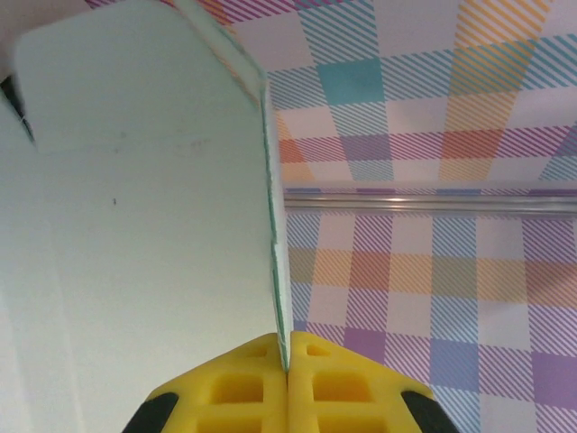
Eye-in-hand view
Query: how far apart pixel x=474, y=406 and pixel x=547, y=147
(Unit: inches) Answer in JSON.
Result: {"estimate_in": 19.0}
Query: So how far away from us is pixel x=433, y=198 in this picture (inches)? Answer in JSON.
Result: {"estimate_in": 31.4}
Query: Checking: how far is pixel x=409, y=359 from my camera right now (inches)? Answer in JSON.
Result: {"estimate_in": 28.4}
